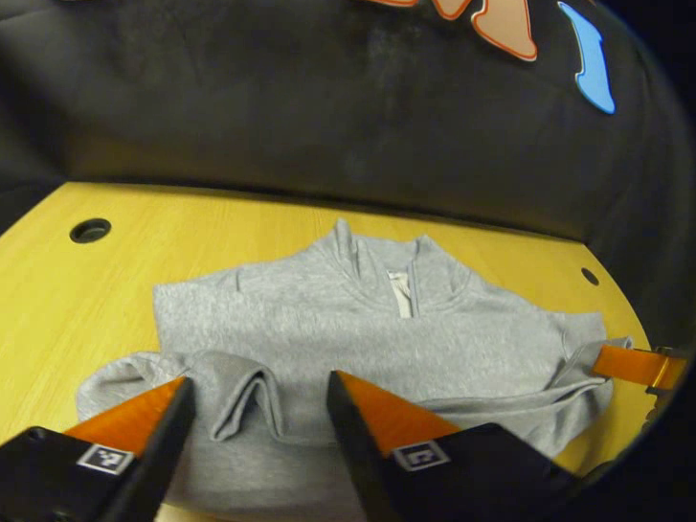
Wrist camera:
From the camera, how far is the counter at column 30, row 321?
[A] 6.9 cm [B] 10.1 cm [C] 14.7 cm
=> [C] 14.7 cm
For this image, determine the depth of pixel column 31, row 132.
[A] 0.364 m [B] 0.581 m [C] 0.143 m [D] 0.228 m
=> [D] 0.228 m
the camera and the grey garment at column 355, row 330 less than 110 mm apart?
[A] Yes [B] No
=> [B] No
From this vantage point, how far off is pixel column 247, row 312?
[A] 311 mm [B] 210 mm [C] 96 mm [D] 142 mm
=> [B] 210 mm
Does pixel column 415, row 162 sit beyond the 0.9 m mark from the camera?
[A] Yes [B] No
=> [B] No
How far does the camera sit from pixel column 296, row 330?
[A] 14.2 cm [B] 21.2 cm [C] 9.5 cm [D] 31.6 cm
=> [B] 21.2 cm
